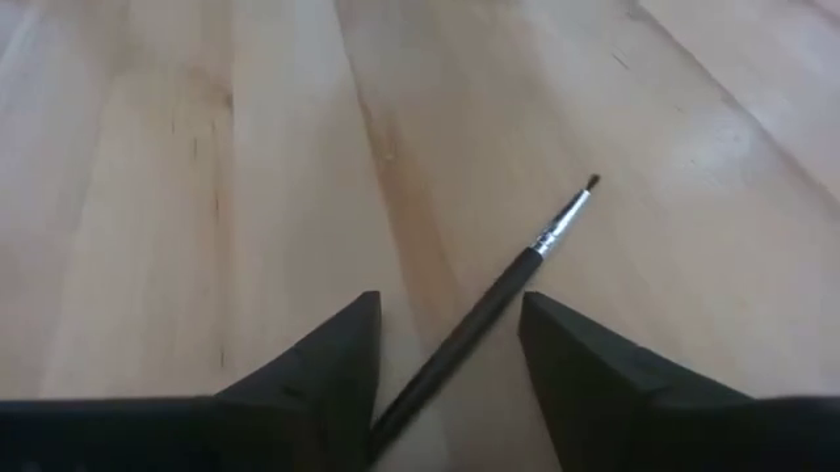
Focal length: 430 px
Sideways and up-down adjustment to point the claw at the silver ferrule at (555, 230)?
2.7 cm to the right and 1.7 cm up

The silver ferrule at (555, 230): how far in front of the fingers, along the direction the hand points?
approx. 1.3 cm

